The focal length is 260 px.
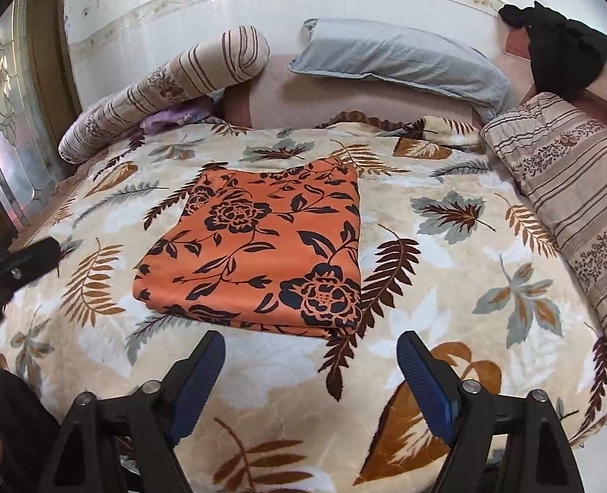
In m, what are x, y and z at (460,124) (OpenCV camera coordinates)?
(0.391, -0.312, 0.522)

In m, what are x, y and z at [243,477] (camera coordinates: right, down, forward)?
(-0.042, 0.155, 0.122)

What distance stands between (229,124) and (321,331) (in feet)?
2.052

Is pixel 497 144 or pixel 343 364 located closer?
pixel 343 364

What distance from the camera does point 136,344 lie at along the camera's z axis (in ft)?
0.636

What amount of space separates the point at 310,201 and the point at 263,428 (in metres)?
0.212

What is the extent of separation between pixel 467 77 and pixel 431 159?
251 mm

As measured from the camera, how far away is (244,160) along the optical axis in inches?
20.70

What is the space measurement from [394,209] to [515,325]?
0.206m

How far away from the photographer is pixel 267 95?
1.911 ft

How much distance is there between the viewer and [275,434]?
0.478 feet

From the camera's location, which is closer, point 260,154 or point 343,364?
point 343,364

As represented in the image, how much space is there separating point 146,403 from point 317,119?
25.69 inches

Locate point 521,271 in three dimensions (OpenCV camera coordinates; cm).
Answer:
(26.4, 2.7, 23.6)

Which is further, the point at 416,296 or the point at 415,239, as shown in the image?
the point at 415,239

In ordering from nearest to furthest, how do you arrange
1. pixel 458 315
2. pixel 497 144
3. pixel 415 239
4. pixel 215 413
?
pixel 215 413
pixel 458 315
pixel 415 239
pixel 497 144

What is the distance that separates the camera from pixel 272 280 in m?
0.195

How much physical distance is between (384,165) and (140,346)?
454 mm

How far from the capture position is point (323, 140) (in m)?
0.570

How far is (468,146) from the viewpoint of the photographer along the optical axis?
52.5cm

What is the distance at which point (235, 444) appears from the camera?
0.139 meters

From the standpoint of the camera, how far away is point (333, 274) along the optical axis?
0.199m

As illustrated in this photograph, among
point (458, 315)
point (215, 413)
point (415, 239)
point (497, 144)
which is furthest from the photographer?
point (497, 144)
